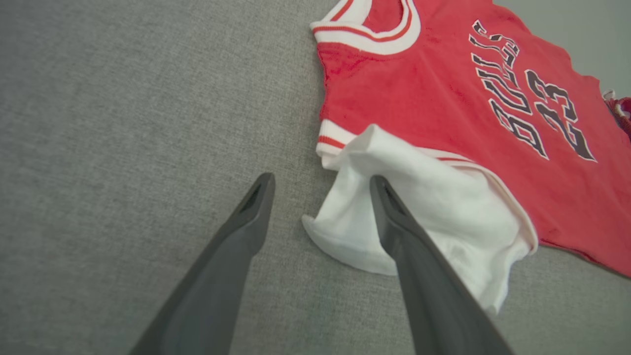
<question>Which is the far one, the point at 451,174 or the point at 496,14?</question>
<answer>point at 496,14</answer>
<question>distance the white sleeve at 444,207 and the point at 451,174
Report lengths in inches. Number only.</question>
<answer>0.6</answer>
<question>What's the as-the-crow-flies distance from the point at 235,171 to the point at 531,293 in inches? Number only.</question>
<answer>7.6</answer>
